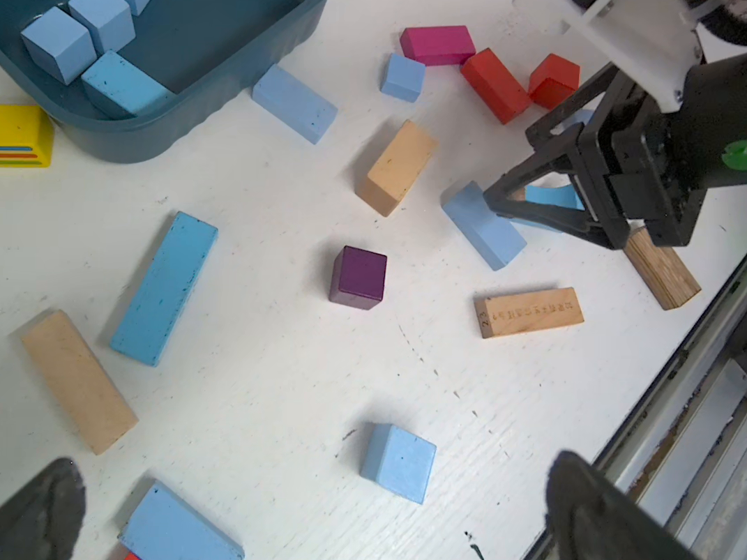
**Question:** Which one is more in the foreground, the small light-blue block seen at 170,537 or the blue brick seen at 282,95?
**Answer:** small light-blue block

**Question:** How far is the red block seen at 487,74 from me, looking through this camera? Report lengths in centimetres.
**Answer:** 40.2

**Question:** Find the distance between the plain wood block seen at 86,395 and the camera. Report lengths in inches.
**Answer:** 10.1

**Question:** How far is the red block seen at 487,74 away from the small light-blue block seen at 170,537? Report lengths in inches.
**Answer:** 15.0

